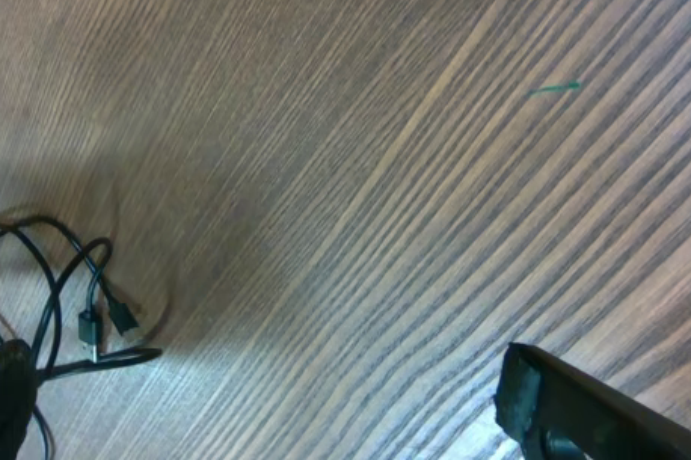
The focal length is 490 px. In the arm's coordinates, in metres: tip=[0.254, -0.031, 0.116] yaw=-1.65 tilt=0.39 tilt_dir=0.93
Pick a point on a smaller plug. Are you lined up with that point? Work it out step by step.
Smaller plug: at (89, 322)
Where the gripper would land: (371, 206)
Gap right in the image ≈ -0.156 m
Gap up in the image ≈ -0.084 m
Image right, in the arm's axes = (cos(yaw), sin(yaw)) = (cos(-1.65), sin(-1.65)) = (-0.079, -0.997)
Image up, in the arm's axes = (-sin(yaw), cos(yaw)) = (0.997, -0.079)
Move = gap right * image right + gap up * image up = -0.156 * (-0.079, -0.997) + (-0.084) * (0.997, -0.079) = (-0.071, 0.162) m
Goal = tip + move = (0.254, -0.031) + (-0.071, 0.162) = (0.183, 0.131) m
Length of the move = sqrt((-0.071)^2 + 0.162^2) = 0.177 m
Lined up (within 0.02 m)? 0.177 >= 0.02, so no
